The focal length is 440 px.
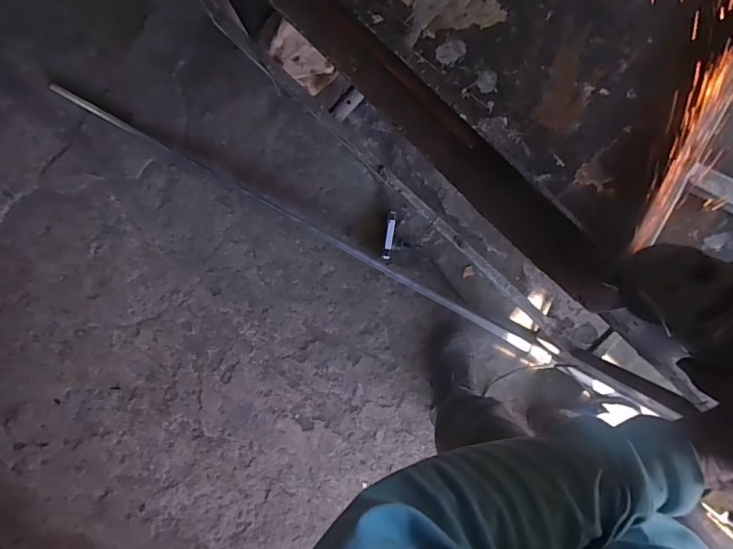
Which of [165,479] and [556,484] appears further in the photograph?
[165,479]

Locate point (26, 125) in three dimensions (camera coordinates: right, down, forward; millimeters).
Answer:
(-896, -392, 1161)

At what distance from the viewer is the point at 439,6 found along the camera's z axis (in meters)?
0.429

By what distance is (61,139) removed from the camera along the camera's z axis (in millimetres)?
1199

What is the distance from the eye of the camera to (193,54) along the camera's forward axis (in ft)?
3.852

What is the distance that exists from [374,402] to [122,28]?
122.2 centimetres

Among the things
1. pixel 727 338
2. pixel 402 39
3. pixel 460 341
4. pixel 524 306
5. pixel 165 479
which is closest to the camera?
pixel 727 338

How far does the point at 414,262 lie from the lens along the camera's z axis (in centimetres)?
121.4

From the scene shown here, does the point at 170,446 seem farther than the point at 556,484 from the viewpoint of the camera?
Yes

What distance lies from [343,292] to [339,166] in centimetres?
35.0

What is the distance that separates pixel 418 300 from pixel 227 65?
2.676ft

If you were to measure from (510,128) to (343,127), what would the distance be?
0.604 m

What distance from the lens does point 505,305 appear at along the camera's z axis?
3.977ft

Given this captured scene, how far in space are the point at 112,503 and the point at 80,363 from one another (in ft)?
1.392

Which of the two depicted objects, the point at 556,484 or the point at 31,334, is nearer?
the point at 556,484

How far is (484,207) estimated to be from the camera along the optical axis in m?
0.467

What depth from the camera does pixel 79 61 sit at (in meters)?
1.175

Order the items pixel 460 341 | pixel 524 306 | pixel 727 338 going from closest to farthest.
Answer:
pixel 727 338, pixel 524 306, pixel 460 341

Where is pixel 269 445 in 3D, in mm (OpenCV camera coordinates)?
(-275, 487, 1250)

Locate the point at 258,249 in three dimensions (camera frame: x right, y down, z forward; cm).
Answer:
(-30.1, -6.9, 122.9)

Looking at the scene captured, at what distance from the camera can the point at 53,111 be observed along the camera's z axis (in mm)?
1191

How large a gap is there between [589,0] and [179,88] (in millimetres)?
1072

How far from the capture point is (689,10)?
0.409m
